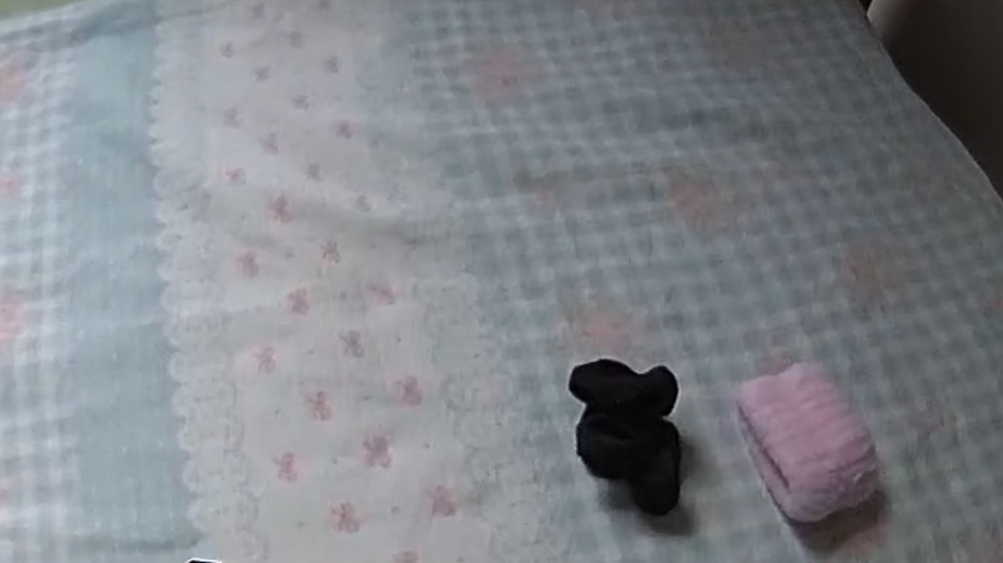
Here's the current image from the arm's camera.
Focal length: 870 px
Input: Taking max over x of the image's centre point and the pink rolled cloth at x=808, y=443, which would be picked, the centre or the object?
Output: The object
Input: If an object at the centre and the pink rolled cloth at x=808, y=443 were listed from right to left, would the pink rolled cloth at x=808, y=443 be listed after or before the centre object?
Output: Before
